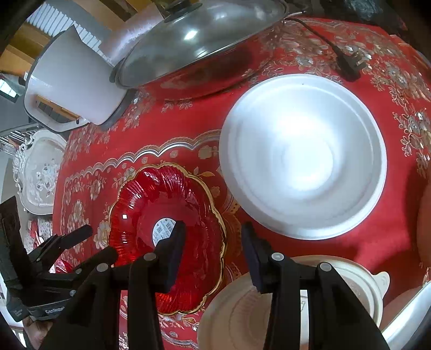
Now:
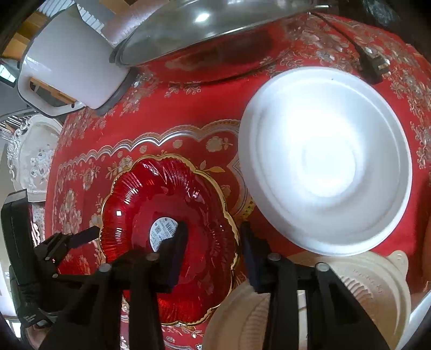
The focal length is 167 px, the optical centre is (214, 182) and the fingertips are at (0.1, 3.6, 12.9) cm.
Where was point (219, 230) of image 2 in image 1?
[209, 226]
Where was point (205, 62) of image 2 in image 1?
[194, 81]
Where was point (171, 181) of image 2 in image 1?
[169, 186]
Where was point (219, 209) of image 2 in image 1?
[209, 208]
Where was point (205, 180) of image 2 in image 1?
[197, 183]
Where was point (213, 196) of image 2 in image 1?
[204, 197]
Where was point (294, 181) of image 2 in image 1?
[275, 179]
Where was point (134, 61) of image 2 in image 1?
[133, 82]
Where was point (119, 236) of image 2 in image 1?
[125, 238]
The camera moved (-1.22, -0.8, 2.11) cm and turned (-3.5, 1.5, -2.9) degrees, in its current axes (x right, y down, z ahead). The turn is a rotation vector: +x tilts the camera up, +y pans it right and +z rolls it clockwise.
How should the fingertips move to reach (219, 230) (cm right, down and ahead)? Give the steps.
Match in image 1: (209, 226)
Lens distortion: small
With the camera's turn undone = (209, 226) rotated by (3.5, -1.5, 2.9) degrees = (203, 215)
Parallax in x = 203 - 219 = -16 px
Pixels from centre = 203 - 214 = -11 px
Depth = (focal length · move right - pixels from centre · move ahead) / parallax = (167 · (-1.22) - (-11) · 2.11) / (-16) = (-203.74 - (-23.21)) / (-16) = -180.53 / (-16) = 11.3 cm
Right of the camera ≈ 0.4 cm
Down from the camera ≈ 3.4 cm
From the fingertips = (right, down, depth) - fingertips = (0.4, 3.4, 11.3) - (0.1, 3.6, 12.9) = (0.3, -0.2, -1.6) cm
Between the fingers? yes
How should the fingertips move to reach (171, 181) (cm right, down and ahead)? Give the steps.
Match in image 1: (169, 186)
Lens distortion: small
With the camera's turn undone = (169, 186) rotated by (3.5, -1.5, 2.9) degrees = (164, 173)
Parallax in y = 173 - 181 = -8 px, too small to triangulate
Estimated depth ≈ 15.1 cm
Right of the camera = (x - centre x) · depth / focal length = (171 - 214) · 15.1 / 167 = -3.9 cm
Down from the camera = (y - centre y) · depth / focal length = (181 - 182) · 15.1 / 167 = -0.1 cm
From the fingertips = (right, down, depth) - fingertips = (-3.9, -0.1, 15.1) - (0.1, 3.6, 12.9) = (-4.0, -3.7, 2.2) cm
Between the fingers? no
